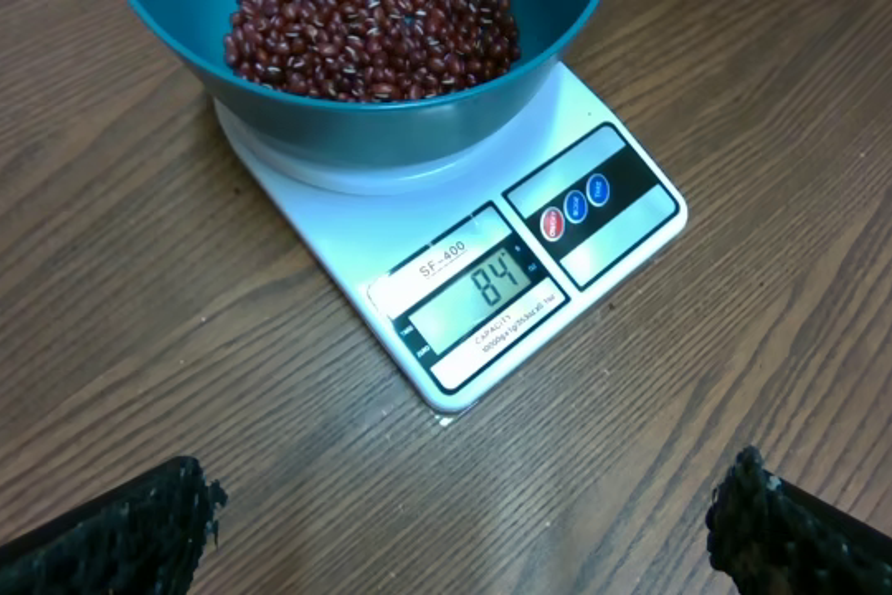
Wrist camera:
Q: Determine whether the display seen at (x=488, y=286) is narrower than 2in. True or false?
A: true
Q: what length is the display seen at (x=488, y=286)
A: about 2.0in
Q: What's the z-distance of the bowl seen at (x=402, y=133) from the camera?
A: about 6.6in
